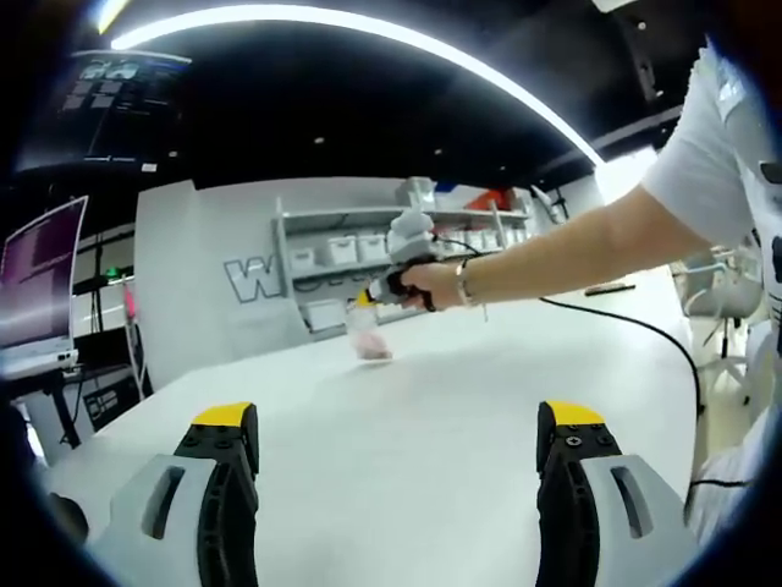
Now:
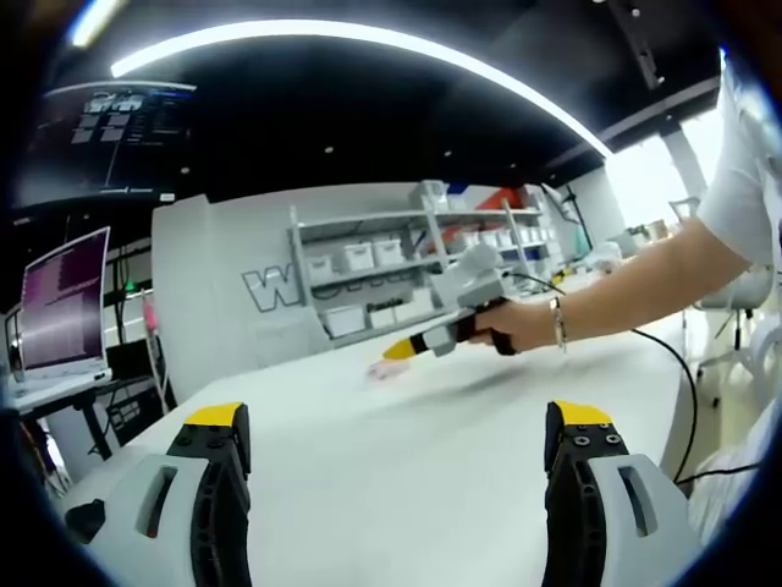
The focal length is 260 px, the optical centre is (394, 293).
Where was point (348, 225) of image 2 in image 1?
[334, 218]
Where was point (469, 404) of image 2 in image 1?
[462, 397]
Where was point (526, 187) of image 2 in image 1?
[514, 190]
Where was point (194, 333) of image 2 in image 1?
[175, 321]
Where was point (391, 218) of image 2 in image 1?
[377, 213]
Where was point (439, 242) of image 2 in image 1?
hidden
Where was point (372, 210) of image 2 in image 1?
[358, 205]
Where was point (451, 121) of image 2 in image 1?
[444, 120]
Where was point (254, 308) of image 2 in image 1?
[235, 299]
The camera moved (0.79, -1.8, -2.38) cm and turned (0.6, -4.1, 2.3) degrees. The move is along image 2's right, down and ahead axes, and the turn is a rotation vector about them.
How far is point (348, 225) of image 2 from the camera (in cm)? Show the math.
In image 1: (334, 218)
Lens distortion: small
With the camera's turn undone = (334, 218) rotated by (-0.6, 4.1, -2.3) degrees = (351, 224)
Disparity in x = 351 - 348 = 3 px, too small to triangulate
Depth ≈ 265.7 cm
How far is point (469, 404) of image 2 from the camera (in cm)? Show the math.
In image 1: (462, 397)
Lens distortion: too large to triangulate
Depth ≈ 26.9 cm
